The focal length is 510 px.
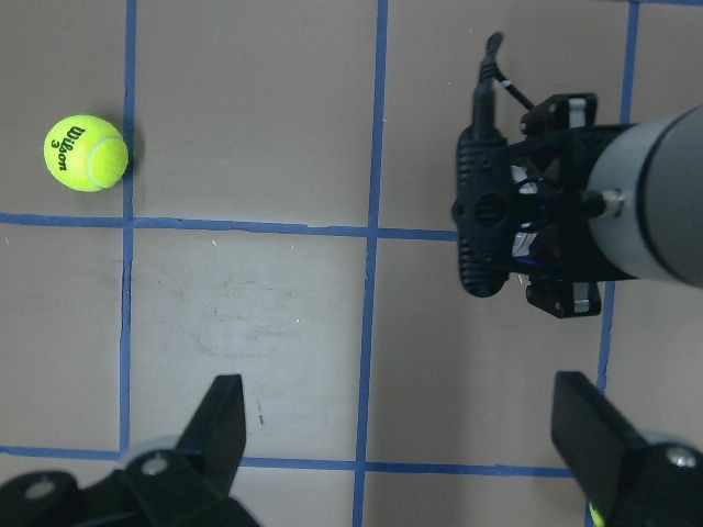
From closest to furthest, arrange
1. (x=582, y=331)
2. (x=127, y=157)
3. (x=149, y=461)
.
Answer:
(x=149, y=461) → (x=127, y=157) → (x=582, y=331)

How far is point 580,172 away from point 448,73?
0.982 feet

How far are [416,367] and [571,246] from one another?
31.2cm

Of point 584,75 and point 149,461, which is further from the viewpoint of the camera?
point 584,75

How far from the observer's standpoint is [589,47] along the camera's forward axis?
19.44 inches

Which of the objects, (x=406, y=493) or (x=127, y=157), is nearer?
(x=127, y=157)

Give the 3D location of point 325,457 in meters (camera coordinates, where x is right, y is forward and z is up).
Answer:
(-0.035, 0.521, -0.199)

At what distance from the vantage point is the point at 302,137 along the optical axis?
1.628 feet

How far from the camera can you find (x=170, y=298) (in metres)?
0.507

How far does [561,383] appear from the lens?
0.137 m

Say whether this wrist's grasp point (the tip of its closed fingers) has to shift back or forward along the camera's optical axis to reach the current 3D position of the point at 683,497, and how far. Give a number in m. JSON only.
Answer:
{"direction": "back", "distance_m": 0.072}

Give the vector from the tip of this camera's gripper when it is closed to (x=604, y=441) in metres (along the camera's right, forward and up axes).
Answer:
(0.042, -0.047, -0.001)

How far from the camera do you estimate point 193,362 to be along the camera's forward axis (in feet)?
1.680

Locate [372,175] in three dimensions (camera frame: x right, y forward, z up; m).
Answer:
(0.012, 0.500, 0.084)

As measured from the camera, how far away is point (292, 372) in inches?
20.24

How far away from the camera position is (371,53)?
0.491 metres

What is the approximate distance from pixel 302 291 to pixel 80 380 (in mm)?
239

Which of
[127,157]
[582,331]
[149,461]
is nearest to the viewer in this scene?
[149,461]

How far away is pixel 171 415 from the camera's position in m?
0.516

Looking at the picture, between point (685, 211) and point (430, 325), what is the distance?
1.198ft

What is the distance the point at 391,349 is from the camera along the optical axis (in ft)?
1.685

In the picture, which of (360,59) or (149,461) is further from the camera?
(360,59)

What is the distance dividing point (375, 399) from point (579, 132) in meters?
0.354

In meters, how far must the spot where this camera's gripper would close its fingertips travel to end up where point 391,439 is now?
0.389

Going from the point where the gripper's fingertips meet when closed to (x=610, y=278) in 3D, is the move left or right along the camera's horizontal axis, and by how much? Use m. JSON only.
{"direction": "right", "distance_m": 0.095}

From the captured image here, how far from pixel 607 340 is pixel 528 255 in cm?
30.0

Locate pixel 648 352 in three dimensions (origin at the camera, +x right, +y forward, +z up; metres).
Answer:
(0.291, 0.517, -0.092)
